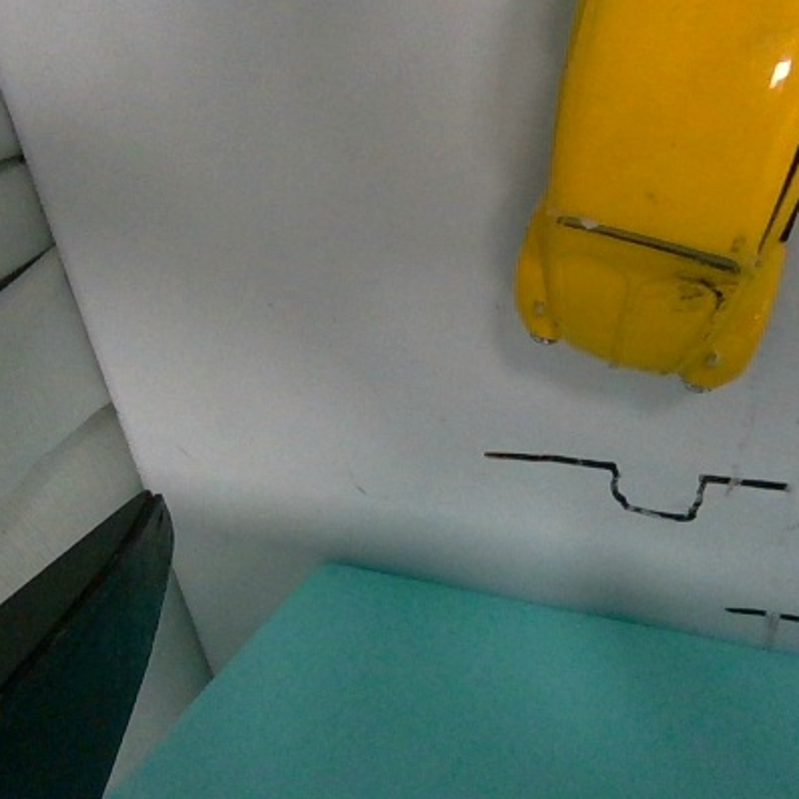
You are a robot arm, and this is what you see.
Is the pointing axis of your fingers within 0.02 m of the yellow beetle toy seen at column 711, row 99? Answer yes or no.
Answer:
no
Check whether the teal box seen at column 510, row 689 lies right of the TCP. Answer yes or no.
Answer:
yes
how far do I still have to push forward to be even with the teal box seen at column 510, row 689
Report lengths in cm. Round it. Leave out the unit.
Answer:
5
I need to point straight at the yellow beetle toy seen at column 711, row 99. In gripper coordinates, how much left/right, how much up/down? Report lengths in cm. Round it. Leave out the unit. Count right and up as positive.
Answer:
(3, 4)
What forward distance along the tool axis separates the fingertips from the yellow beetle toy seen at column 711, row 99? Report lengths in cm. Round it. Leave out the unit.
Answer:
3
